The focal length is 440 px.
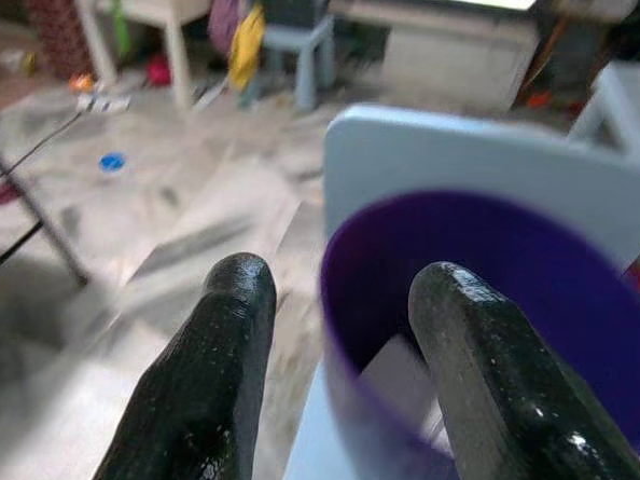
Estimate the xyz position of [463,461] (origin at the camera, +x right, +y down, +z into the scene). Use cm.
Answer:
(2.5, 3.8, 7.5)

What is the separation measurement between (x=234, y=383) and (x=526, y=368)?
0.042 meters

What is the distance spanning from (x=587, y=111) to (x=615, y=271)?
36.04 inches

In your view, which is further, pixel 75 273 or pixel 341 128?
pixel 75 273

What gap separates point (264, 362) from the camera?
3.31 inches

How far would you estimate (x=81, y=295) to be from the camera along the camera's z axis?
104.0 centimetres

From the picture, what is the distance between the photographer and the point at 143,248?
1.159 meters

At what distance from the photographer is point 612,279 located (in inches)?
15.48

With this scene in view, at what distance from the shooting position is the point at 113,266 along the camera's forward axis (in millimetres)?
1110

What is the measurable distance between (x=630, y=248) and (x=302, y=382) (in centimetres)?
65.3

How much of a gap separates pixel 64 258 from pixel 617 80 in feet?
4.406

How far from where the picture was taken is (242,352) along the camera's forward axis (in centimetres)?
6.6

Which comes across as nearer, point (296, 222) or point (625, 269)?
point (625, 269)

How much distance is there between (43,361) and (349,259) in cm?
81.7

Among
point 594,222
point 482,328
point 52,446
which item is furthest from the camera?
point 52,446

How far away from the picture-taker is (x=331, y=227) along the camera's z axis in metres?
0.539

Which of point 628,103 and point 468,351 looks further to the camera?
point 628,103

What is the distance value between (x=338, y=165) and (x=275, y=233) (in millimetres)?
748

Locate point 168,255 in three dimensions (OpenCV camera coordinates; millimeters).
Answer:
(-402, 39, 1148)

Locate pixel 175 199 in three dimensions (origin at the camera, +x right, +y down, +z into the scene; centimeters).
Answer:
(-43.9, -12.5, 130.8)

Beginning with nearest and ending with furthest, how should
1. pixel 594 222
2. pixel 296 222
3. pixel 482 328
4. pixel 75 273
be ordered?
pixel 482 328, pixel 594 222, pixel 75 273, pixel 296 222

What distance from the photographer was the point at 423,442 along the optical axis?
273 mm

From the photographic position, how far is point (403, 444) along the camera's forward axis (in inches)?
11.75
